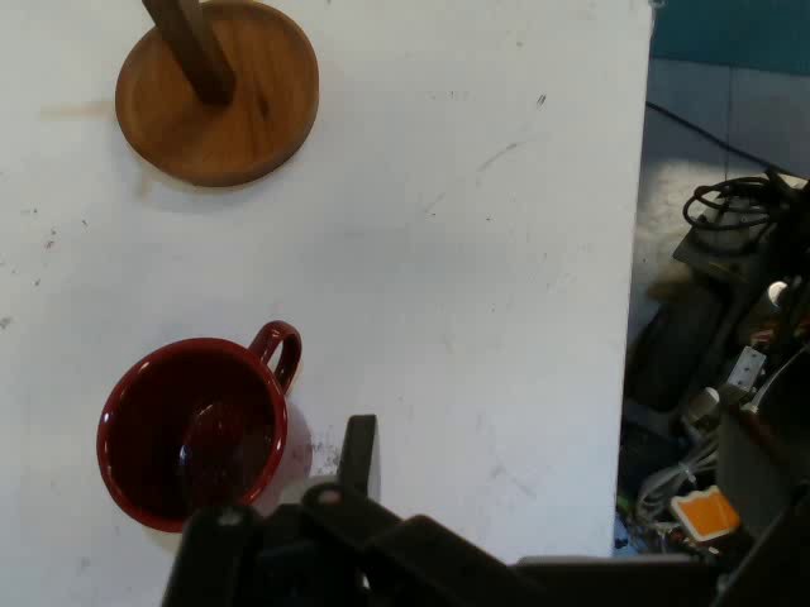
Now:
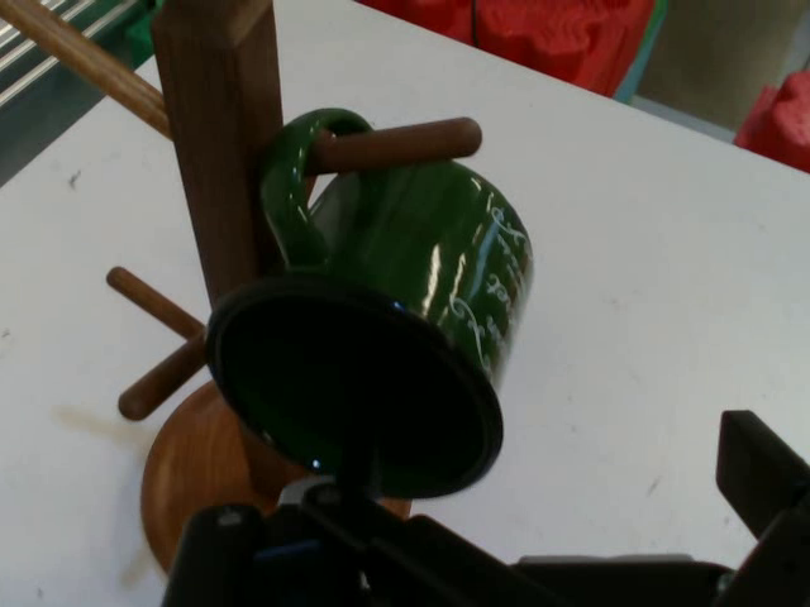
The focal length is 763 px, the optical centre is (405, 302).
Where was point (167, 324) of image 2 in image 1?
out of view
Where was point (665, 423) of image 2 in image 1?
out of view
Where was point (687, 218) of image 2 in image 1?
out of view
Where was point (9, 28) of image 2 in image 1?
out of view
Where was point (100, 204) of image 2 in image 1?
out of view
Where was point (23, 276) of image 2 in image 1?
out of view
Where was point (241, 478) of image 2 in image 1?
[189, 99]
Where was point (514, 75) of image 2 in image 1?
out of view
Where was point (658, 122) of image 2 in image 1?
out of view
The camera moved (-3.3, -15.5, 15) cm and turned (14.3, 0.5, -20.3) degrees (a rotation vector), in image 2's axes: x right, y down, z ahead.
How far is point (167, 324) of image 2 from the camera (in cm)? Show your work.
In image 1: out of view, so can't triangulate
Depth by eye ~ 31.6 cm
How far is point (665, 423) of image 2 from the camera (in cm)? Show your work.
In image 1: out of view, so can't triangulate
Depth by eye ~ 49.1 cm
